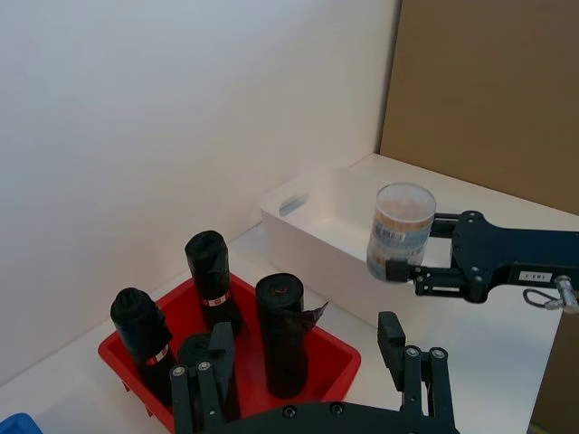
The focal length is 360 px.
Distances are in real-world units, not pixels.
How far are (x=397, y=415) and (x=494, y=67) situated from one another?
2.620 feet

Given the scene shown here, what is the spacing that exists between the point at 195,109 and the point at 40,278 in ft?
0.935

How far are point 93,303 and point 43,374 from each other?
3.80 inches

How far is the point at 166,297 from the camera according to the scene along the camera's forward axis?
44.9 centimetres

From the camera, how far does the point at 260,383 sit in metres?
0.426

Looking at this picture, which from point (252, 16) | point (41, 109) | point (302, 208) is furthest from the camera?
point (302, 208)

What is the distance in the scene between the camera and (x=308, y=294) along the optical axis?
54.8 centimetres

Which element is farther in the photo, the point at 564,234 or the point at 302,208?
the point at 302,208

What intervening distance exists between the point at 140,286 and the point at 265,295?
291 millimetres

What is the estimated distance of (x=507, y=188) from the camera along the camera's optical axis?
793 millimetres

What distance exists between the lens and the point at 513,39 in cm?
68.7

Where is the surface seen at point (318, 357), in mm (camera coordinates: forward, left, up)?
(413, -32, -169)

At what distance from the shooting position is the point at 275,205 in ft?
1.919

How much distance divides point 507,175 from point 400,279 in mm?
636

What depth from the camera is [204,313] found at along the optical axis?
43.1 centimetres

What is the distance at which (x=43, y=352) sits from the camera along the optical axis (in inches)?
17.69

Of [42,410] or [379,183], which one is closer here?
[42,410]

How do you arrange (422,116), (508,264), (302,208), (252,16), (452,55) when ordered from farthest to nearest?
(422,116) → (452,55) → (302,208) → (252,16) → (508,264)

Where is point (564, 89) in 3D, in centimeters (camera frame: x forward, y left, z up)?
(66.6, -51.5, 23.0)

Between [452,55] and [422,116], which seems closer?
[452,55]

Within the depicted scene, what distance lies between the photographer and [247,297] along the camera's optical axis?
0.463m

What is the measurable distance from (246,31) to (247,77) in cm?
6.4

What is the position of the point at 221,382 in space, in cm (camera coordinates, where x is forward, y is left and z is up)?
(15.5, 3.1, -7.5)
